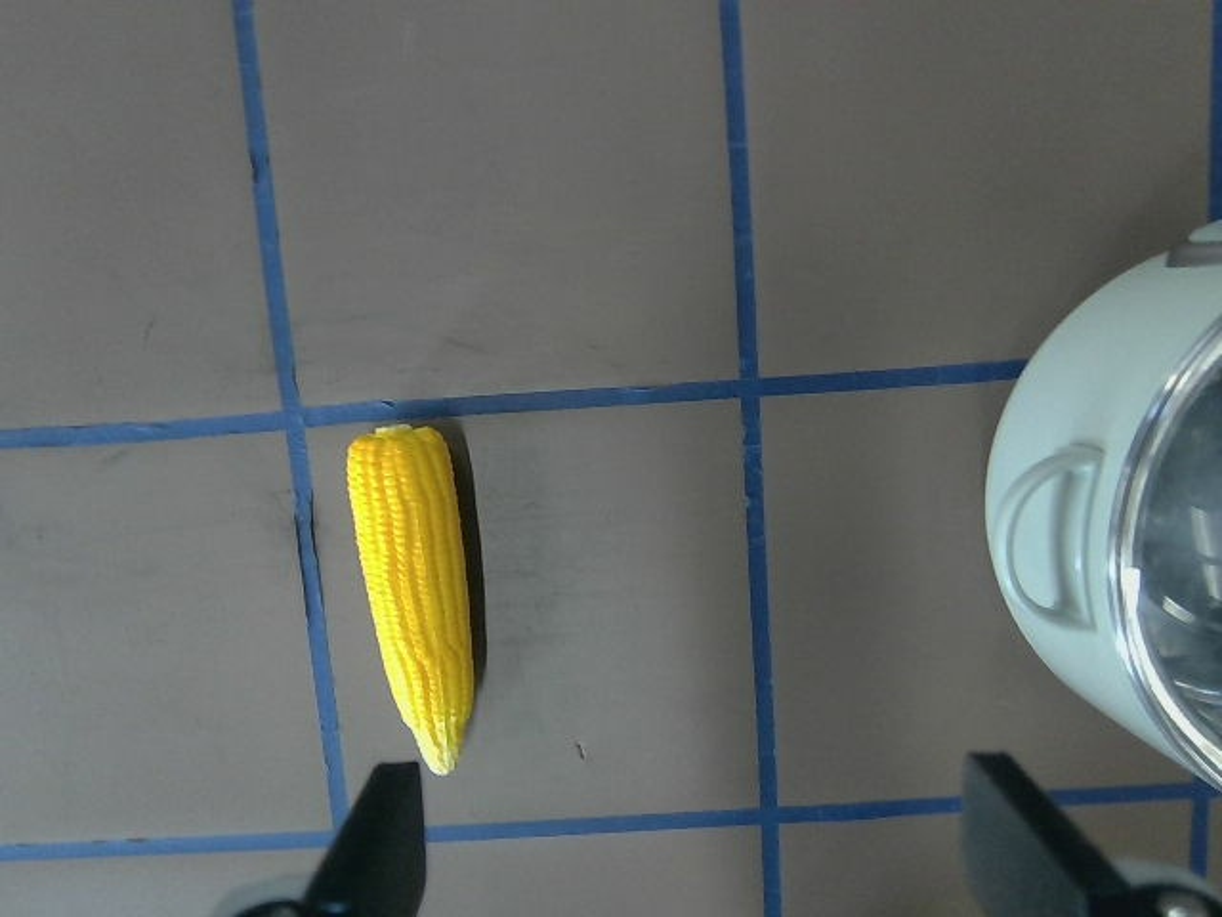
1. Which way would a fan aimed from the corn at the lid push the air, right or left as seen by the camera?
right
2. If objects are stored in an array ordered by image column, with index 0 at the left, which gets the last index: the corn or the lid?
the lid
